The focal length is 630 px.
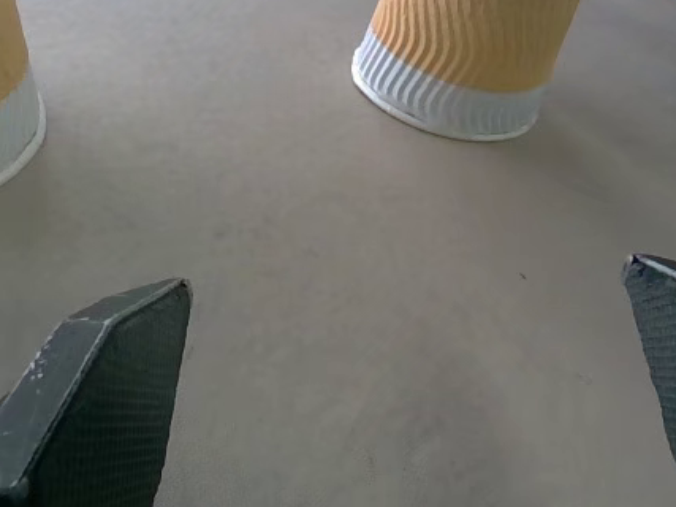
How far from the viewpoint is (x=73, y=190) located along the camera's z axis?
15.5 cm

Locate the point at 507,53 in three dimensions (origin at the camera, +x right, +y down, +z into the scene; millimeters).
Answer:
(54, -64, 200)

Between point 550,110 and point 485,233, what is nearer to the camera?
point 485,233

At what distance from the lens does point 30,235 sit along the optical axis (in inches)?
5.64

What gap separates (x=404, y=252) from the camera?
16.4 cm

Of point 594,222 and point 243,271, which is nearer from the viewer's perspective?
point 243,271

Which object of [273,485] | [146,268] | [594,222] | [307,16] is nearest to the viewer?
[273,485]

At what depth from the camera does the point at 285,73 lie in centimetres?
21.2

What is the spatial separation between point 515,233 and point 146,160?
0.105 metres

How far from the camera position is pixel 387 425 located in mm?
128

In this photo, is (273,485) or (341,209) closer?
(273,485)

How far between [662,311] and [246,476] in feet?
0.251

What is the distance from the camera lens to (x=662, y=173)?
0.225m

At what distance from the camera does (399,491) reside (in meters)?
0.119

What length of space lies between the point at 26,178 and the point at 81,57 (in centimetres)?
5.7

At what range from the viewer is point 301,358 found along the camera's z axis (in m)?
0.135

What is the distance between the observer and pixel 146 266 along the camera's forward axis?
144 millimetres

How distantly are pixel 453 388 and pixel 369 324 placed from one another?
0.079ft

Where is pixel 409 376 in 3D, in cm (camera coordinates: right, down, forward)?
(1.6, 2.7, 13.8)

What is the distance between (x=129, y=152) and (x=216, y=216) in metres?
0.032

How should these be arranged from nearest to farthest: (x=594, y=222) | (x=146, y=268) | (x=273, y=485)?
1. (x=273, y=485)
2. (x=146, y=268)
3. (x=594, y=222)

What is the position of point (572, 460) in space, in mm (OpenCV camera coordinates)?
(50, 44, 132)

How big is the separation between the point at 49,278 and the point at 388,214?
0.086 meters
